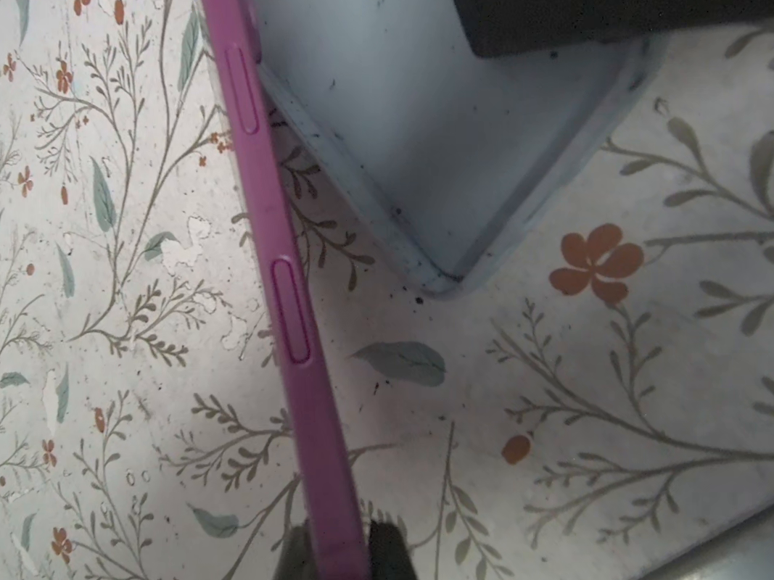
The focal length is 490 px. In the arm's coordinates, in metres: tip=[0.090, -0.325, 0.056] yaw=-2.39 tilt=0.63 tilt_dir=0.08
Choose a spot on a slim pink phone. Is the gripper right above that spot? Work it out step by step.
Slim pink phone: at (349, 557)
Where the gripper would land: (441, 446)
Error right in the picture ~ 0.010 m (as if seen from straight overhead; perspective puts the point's pixel left of the landing spot)
Error up in the picture ~ 0.012 m (as if seen from straight overhead; perspective puts the point's pixel below the landing spot)
Picture right, in the arm's axes = (cos(yaw), sin(yaw)) = (cos(-2.39), sin(-2.39)) = (-0.731, -0.683)
Picture up, in the arm's axes = (-sin(yaw), cos(yaw)) = (0.683, -0.731)
Move = error right * picture right + error up * picture up = 0.010 * (-0.731, -0.683) + 0.012 * (0.683, -0.731) = (0.001, -0.016) m
Goal = tip + move = (0.090, -0.325) + (0.001, -0.016) = (0.091, -0.341) m
Length of the move = sqrt(0.001**2 + (-0.016)**2) = 0.016 m
Lined up (within 0.02 m)? 0.016 < 0.02, so yes
